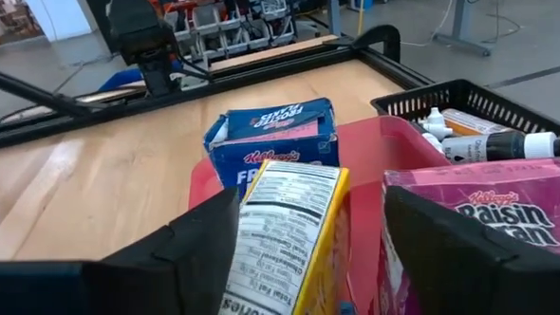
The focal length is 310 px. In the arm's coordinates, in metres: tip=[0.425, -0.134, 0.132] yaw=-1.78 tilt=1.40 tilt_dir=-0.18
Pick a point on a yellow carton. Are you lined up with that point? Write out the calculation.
Yellow carton: at (280, 239)
Going straight down, the gripper lands at: (316, 227)
Error right in the image: about -0.013 m
Error up in the image: about -0.006 m
Image right, in the arm's axes = (cos(yaw), sin(yaw)) = (cos(-1.78), sin(-1.78)) = (-0.208, -0.978)
Image up, in the arm's axes = (-sin(yaw), cos(yaw)) = (0.978, -0.208)
Move = error right * image right + error up * image up = -0.013 * (-0.208, -0.978) + (-0.006) * (0.978, -0.208) = (-0.003, 0.014) m
Goal = tip + move = (0.425, -0.134) + (-0.003, 0.014) = (0.422, -0.120) m
Length of the move = sqrt((-0.003)^2 + 0.014^2) = 0.014 m
Lined up (within 0.02 m)? 0.014 < 0.02, so yes
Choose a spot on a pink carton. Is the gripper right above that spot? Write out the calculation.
Pink carton: at (494, 214)
Going straight down, the gripper lands at: (316, 227)
Error right in the image: about 0.062 m
Error up in the image: about -0.006 m, ignoring height (the point only appears above the landing spot because of the viewpoint)
Image right, in the arm's axes = (cos(yaw), sin(yaw)) = (cos(-1.78), sin(-1.78)) = (-0.208, -0.978)
Image up, in the arm's axes = (-sin(yaw), cos(yaw)) = (0.978, -0.208)
Move = error right * image right + error up * image up = 0.062 * (-0.208, -0.978) + (-0.006) * (0.978, -0.208) = (-0.019, -0.059) m
Goal = tip + move = (0.425, -0.134) + (-0.019, -0.059) = (0.406, -0.193) m
Length of the move = sqrt((-0.019)^2 + (-0.059)^2) = 0.062 m
Lined up (within 0.02 m)? 0.062 >= 0.02, so no
